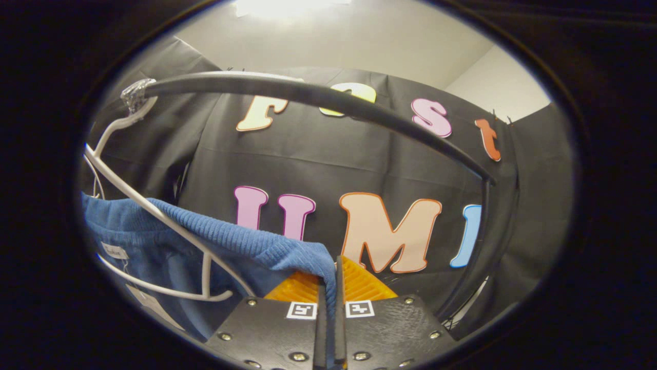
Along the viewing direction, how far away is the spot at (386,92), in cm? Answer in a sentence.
The spot at (386,92) sits 59.0 cm from the camera.
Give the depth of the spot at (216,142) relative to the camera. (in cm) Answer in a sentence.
In this image, the depth of the spot at (216,142) is roughly 57.4 cm.
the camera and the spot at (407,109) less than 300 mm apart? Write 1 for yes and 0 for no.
0
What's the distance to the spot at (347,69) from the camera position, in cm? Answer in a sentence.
Seen from the camera, the spot at (347,69) lies at a depth of 65.0 cm.
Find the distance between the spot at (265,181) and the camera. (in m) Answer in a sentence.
From the viewpoint of this photo, the spot at (265,181) is 0.527 m away.
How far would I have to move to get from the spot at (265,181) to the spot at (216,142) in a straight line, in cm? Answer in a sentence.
The direct distance between the spot at (265,181) and the spot at (216,142) works out to 35.6 cm.
